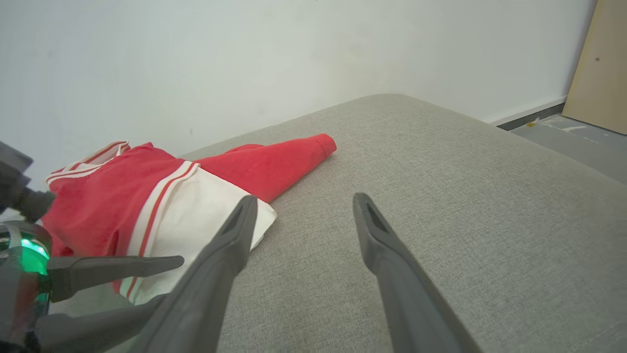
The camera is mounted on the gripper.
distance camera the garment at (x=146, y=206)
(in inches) I'd estimate 8.0 in.
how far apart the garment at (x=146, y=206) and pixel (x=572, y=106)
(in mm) Roughly 1257 mm in a straight line.
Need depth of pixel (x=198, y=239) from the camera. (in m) 0.218 m.
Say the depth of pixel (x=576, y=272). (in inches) Depth: 6.3 in.
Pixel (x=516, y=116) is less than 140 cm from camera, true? Yes.
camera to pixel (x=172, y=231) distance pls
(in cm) About 21.1 cm.
